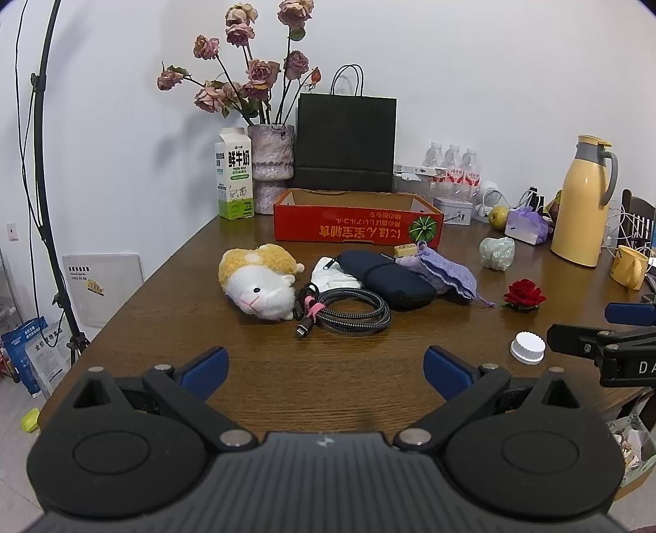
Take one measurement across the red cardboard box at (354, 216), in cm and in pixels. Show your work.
Actual size ≈ 32.3 cm
Opposite edges: (274, 213), (442, 221)
Size in the image = sqrt((442 - 274)^2 + (221 - 213)^2) = 168 px
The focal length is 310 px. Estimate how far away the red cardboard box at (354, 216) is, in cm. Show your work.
Distance = focal length * actual size / size in the image = 310 * 32.3 / 168 = 59.6 cm
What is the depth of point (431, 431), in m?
0.06
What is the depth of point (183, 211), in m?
0.88
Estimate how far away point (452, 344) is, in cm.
29.6
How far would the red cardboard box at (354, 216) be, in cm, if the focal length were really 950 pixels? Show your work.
Distance = focal length * actual size / size in the image = 950 * 32.3 / 168 = 182.6 cm
